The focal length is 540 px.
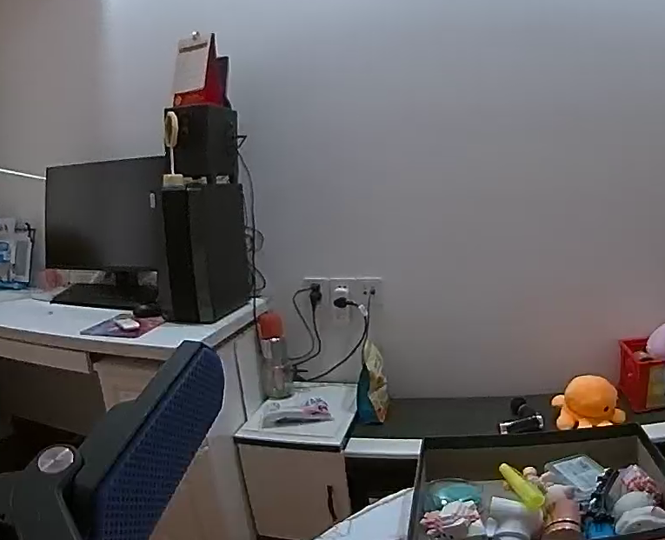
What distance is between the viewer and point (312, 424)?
4.719 ft

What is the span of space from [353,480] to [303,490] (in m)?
0.139

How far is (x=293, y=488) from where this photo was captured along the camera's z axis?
4.549 feet

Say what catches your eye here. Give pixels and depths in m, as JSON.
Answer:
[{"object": "black monitor", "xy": [106, 217], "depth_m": 1.654}, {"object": "orange plush octopus", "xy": [590, 400], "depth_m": 1.245}, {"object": "white desk", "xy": [33, 314], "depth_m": 1.519}]

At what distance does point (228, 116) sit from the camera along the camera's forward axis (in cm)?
149.9

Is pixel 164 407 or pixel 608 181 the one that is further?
pixel 608 181

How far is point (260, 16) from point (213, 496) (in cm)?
142.7

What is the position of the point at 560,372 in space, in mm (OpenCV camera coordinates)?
(687, 336, 1538)

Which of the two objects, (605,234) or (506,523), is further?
(605,234)

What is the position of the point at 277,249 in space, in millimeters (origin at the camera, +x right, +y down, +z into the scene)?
(-174, -63, 1694)

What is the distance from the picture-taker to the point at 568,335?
1513 mm

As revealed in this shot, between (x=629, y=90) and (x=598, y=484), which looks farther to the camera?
(x=629, y=90)

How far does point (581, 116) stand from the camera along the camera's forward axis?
4.612ft

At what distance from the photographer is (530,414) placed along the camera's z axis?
1355mm

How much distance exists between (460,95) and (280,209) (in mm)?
653

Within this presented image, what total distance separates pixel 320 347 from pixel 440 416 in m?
0.431

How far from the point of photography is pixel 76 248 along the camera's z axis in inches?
67.13

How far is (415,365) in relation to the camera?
1642mm
